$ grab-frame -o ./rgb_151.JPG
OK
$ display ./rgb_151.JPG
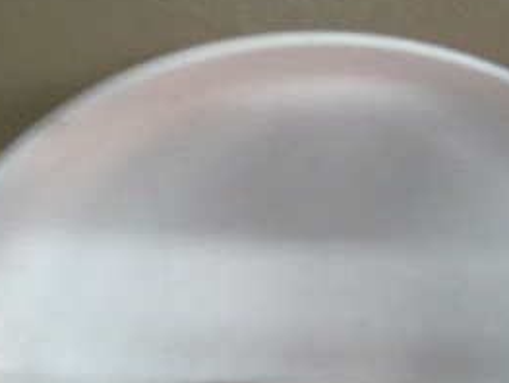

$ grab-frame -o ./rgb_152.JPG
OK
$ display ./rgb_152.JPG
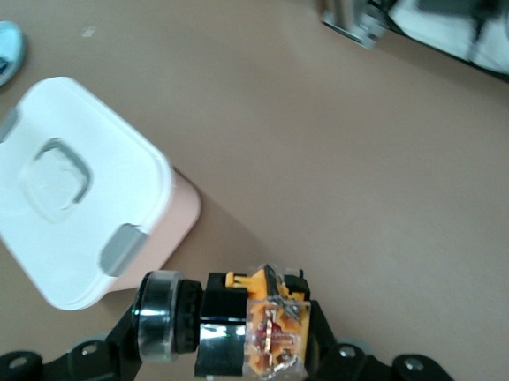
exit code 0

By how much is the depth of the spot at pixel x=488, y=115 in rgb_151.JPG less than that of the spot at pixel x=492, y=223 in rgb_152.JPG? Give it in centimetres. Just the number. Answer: 29.7
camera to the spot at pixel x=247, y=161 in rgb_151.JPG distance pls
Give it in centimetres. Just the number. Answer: 15.9
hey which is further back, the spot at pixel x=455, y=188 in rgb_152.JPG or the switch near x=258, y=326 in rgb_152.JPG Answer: spot at pixel x=455, y=188 in rgb_152.JPG
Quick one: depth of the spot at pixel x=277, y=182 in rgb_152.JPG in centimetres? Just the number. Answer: 53.9
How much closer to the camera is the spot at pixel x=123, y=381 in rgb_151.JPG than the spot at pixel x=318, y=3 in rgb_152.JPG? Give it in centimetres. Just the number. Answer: 41.6
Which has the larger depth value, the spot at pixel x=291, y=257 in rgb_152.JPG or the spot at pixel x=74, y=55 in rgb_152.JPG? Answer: spot at pixel x=74, y=55 in rgb_152.JPG
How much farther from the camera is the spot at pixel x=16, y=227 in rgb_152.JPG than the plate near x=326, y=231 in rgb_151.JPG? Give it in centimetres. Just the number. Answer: 28.6
